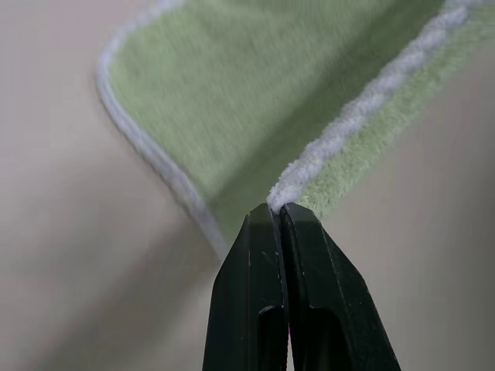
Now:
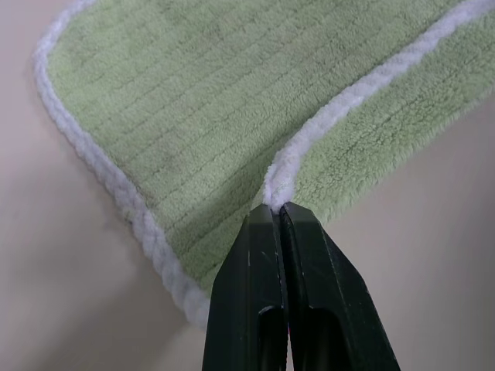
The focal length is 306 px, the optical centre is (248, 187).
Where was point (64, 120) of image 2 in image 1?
[124, 122]
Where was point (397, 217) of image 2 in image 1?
[406, 197]
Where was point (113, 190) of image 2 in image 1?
[168, 178]
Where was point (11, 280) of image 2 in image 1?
[87, 252]
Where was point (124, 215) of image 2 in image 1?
[178, 198]
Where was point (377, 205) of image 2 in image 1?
[389, 186]
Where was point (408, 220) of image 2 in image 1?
[416, 199]
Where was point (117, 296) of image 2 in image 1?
[174, 264]
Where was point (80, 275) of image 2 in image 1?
[142, 247]
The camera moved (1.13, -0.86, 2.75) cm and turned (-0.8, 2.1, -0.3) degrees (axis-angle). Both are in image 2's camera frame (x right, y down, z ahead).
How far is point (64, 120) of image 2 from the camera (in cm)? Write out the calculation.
Match in image 1: (124, 122)
Lens distortion: small
Corrected for the turn = (124, 122) rotated by (0.8, -2.1, 0.3) degrees = (111, 116)
Disparity in x = 111 - 64 = 47 px
Pixels from centre = 111 - 248 = -137 px
Depth = (focal length * move right - pixels from centre * move ahead) / disparity = (306 * 1.13 - (-137) * 2.75) / 47 = (345.78 - (-376.75)) / 47 = 722.53 / 47 = 15.4 cm
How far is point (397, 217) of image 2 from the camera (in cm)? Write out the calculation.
Match in image 1: (406, 197)
Lens distortion: small
Corrected for the turn = (406, 197) rotated by (0.8, -2.1, 0.3) degrees = (392, 193)
Disparity in y = 193 - 217 = -24 px
Pixels from centre = 193 - 187 = 6 px
Depth = (focal length * move down - pixels from centre * move ahead) / disparity = (306 * (-0.86) - 6 * 2.75) / (-24) = (-263.16 - 16.5) / (-24) = -279.66 / (-24) = 11.7 cm
